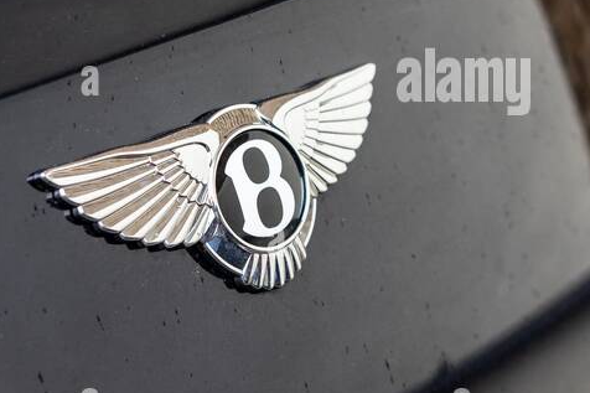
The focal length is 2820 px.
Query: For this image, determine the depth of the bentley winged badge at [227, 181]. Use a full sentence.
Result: From the lens, the bentley winged badge at [227, 181] is about 127.9 cm away.
